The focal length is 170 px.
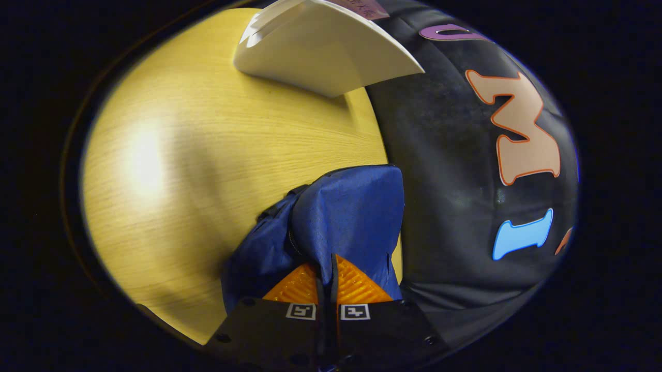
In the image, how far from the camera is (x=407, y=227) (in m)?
0.523

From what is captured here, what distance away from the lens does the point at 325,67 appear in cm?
16.8

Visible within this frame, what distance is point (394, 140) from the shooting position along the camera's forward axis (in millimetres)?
483

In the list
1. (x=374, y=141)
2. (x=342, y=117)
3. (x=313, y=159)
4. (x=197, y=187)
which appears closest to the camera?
(x=197, y=187)

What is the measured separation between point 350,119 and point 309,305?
1.230ft

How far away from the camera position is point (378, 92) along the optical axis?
1.510 feet

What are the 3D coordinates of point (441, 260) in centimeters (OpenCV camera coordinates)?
(39.6, 28.3, 44.5)

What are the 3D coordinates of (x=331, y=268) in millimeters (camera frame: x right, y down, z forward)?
(0, 65, 109)

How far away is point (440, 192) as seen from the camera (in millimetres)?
421

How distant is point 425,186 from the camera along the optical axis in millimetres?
451

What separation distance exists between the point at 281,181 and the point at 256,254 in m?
0.091

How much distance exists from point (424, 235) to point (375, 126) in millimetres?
444

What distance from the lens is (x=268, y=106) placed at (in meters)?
0.166

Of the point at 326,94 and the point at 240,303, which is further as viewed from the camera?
the point at 326,94

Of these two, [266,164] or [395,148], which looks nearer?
[266,164]

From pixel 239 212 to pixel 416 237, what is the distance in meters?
0.562

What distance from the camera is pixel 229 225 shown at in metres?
0.117

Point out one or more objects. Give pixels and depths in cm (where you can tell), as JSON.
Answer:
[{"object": "schoolbag", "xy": [346, 212]}, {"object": "table", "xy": [207, 155], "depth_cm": 10.8}, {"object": "bookshelf", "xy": [320, 51]}]
